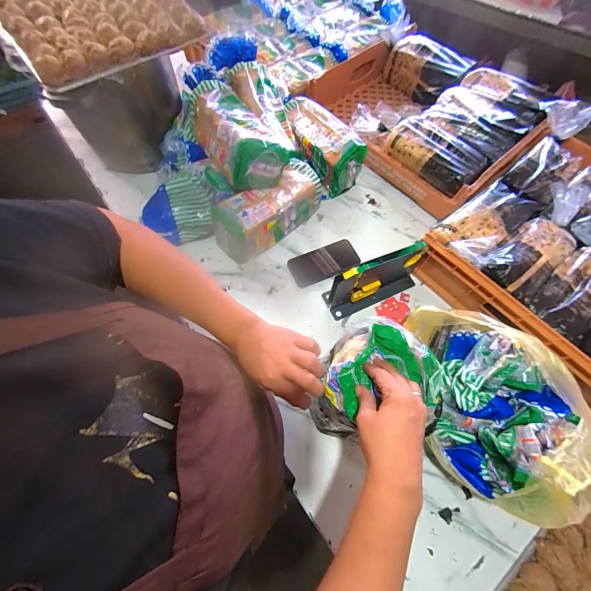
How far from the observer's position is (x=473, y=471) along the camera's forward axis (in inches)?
17.99

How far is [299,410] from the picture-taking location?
562mm

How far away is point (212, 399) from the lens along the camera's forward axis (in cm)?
25.9

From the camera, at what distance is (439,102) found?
81.5 cm

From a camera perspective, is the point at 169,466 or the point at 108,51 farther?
the point at 108,51

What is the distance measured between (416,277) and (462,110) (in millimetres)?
506

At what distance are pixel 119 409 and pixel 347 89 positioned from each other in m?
1.019

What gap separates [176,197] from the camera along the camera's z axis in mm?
640

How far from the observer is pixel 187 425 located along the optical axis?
0.221m

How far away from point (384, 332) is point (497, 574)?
0.475 m

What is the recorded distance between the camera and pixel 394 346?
371mm

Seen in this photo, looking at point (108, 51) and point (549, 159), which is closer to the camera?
point (108, 51)

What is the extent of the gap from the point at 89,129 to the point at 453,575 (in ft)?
3.813

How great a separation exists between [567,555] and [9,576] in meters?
0.746

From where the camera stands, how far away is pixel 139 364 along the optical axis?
23.1 centimetres

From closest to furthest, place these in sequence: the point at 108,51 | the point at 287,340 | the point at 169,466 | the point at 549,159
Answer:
the point at 169,466, the point at 287,340, the point at 108,51, the point at 549,159

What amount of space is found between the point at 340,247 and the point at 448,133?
416mm

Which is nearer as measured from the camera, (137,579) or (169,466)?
(137,579)

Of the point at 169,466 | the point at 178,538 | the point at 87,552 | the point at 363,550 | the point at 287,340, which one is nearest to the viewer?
the point at 87,552

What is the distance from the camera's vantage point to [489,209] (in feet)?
2.012

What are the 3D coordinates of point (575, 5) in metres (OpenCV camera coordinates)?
(1.279, -1.324, 1.317)

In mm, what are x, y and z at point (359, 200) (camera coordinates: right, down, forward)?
(175, -260, 792)

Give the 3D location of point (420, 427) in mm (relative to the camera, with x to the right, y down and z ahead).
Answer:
(128, 136, 296)
